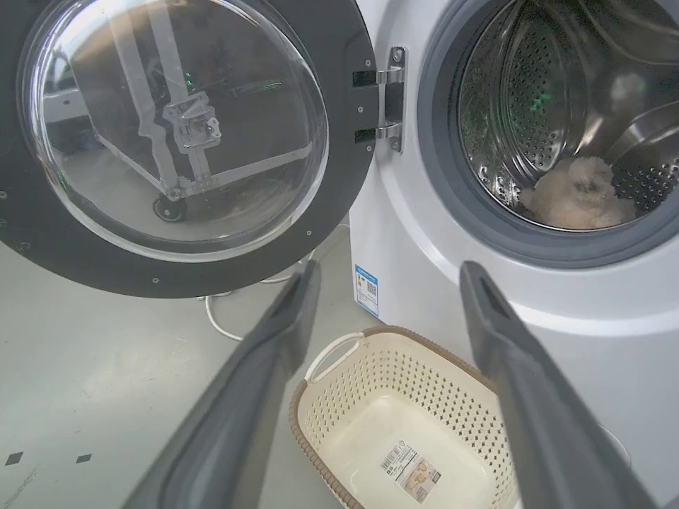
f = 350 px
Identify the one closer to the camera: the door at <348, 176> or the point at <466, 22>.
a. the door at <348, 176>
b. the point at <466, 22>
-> b
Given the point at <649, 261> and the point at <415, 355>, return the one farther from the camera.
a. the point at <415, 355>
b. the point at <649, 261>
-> a
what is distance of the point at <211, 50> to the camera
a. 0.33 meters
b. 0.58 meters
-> a
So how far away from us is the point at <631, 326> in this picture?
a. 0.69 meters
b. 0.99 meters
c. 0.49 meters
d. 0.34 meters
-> d
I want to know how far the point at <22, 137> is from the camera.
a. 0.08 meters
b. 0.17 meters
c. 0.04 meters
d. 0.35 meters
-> d
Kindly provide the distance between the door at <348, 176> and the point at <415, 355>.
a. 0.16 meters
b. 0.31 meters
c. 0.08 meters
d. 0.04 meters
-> b
